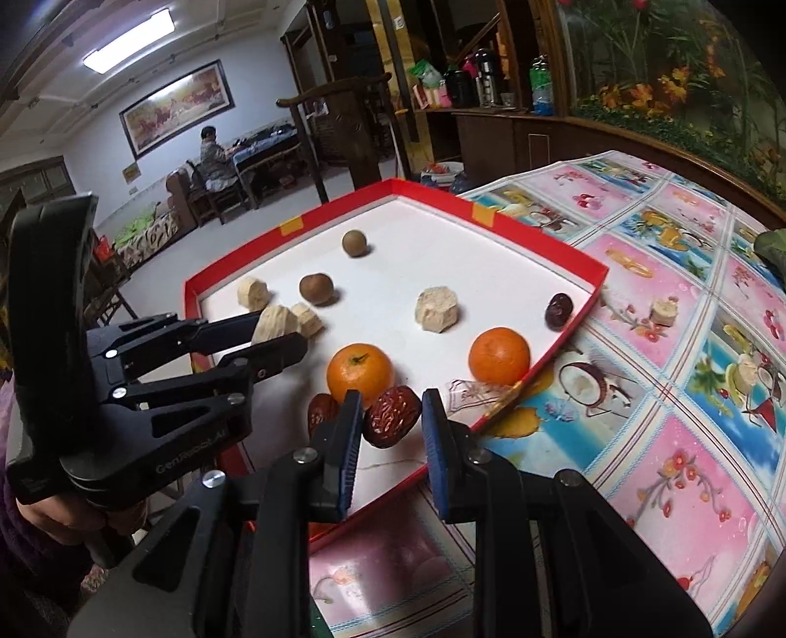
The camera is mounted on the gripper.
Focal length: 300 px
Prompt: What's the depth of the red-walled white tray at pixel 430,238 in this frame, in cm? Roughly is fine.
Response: 27 cm

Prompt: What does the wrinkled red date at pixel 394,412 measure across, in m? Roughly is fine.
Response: 0.02 m

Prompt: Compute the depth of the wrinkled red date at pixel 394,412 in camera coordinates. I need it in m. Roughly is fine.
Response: 0.11 m

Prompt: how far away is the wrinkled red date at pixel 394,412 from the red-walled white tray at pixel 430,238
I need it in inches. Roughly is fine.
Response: 8 in

